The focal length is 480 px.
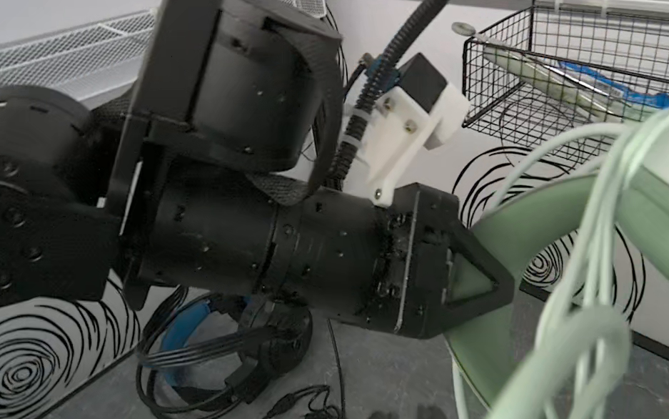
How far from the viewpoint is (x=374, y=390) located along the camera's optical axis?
24.23 inches

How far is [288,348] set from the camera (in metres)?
0.63

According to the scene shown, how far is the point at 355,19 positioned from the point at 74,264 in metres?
0.70

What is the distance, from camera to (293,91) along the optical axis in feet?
0.60

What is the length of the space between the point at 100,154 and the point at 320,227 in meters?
0.10

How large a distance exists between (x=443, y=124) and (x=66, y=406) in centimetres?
63.1

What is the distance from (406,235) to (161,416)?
20.46 inches

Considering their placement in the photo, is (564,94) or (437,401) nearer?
(564,94)

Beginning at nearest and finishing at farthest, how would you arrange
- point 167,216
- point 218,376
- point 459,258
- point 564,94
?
point 167,216 < point 459,258 < point 564,94 < point 218,376

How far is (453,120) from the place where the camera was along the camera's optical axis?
10.65 inches

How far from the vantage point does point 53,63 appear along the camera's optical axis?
22.66 inches

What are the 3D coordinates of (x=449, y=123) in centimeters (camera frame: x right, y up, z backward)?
(6.8, 4.7, -27.0)

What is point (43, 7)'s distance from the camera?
0.58m

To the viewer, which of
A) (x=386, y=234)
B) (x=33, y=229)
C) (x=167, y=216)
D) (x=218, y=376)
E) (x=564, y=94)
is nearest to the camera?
(x=33, y=229)

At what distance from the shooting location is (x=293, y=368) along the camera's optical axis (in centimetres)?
65.2

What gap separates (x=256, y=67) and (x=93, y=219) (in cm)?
7.5

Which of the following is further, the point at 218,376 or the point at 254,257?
the point at 218,376

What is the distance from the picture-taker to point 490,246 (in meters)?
0.27

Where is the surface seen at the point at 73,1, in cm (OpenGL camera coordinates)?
(-30.7, 23.6, -60.2)

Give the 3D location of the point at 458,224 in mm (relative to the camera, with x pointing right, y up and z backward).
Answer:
(66, -7, -246)

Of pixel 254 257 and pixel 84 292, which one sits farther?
pixel 254 257

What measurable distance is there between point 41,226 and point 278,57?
95mm

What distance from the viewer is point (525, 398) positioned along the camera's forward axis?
7.1cm
